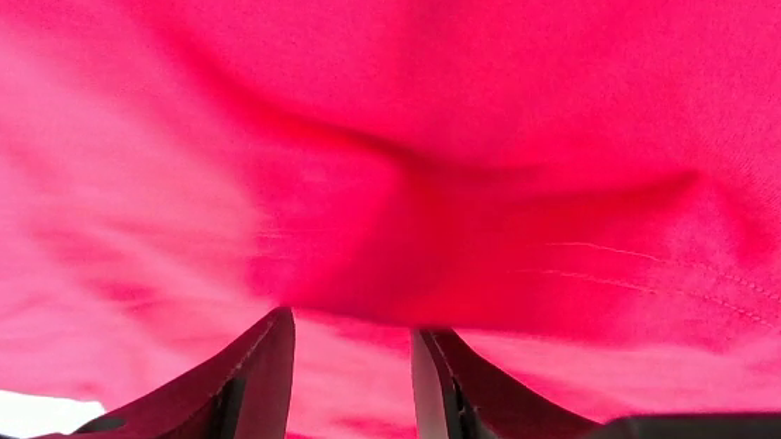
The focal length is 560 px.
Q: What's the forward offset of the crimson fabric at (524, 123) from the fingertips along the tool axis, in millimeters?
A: Looks like 20 mm.
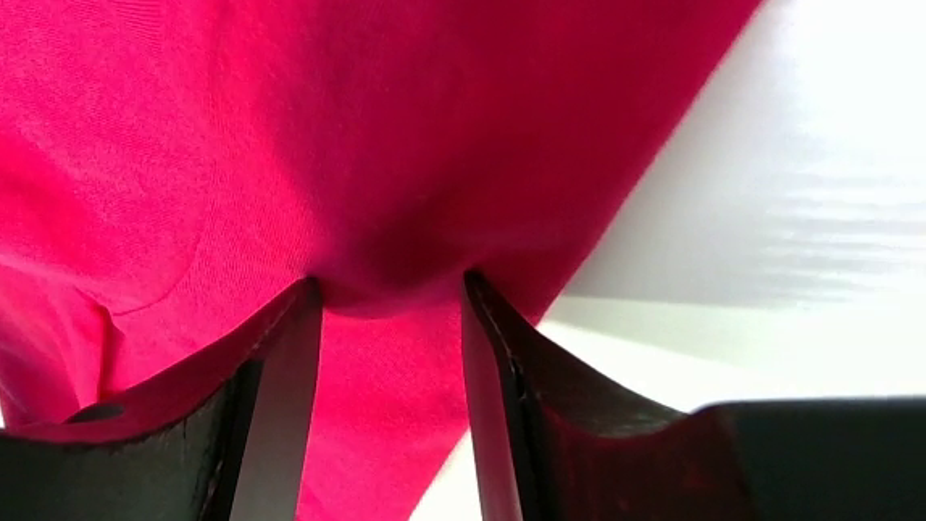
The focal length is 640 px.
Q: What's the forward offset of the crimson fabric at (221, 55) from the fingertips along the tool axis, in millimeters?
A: Looks like 16 mm.
